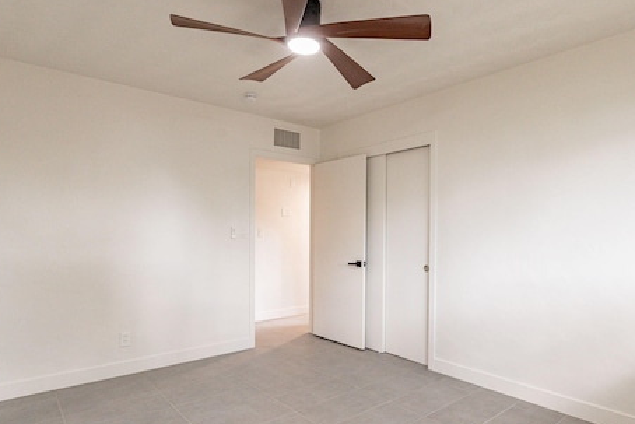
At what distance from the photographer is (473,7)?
2240 millimetres

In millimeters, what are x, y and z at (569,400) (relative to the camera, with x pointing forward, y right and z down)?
(2493, 1791, 1340)

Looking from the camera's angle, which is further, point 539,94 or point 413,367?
point 413,367

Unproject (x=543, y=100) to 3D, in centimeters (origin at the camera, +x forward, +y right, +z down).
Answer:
(279, 168, -82)

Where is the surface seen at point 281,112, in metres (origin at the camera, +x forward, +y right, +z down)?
(4.21, -0.37, -1.06)

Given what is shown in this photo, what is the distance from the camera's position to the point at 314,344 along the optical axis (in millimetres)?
4284

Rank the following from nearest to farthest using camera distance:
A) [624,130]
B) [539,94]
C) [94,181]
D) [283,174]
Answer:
1. [624,130]
2. [539,94]
3. [94,181]
4. [283,174]

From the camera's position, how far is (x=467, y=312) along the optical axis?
10.4 ft

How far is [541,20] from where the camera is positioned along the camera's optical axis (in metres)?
2.34

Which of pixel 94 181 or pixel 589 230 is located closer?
pixel 589 230

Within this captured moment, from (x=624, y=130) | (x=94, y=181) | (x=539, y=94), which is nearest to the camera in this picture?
(x=624, y=130)

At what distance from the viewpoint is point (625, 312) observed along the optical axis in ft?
7.56

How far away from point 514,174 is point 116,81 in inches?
135

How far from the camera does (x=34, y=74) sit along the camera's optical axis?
317 cm

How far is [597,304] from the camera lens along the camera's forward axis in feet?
7.98

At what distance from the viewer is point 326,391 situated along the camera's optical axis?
2.96 meters

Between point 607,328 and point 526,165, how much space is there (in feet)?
4.16

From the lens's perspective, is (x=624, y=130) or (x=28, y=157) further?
(x=28, y=157)

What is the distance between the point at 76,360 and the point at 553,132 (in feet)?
13.7

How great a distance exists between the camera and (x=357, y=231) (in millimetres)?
4190

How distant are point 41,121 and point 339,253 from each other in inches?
117

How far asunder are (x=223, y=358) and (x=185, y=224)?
1409mm

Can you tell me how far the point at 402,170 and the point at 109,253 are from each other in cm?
285
